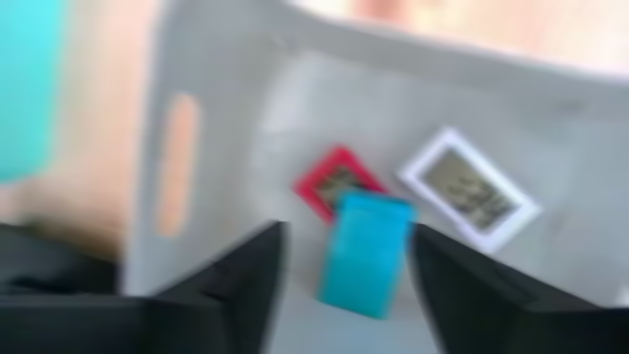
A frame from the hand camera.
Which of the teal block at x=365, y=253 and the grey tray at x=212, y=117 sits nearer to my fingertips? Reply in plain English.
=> the teal block
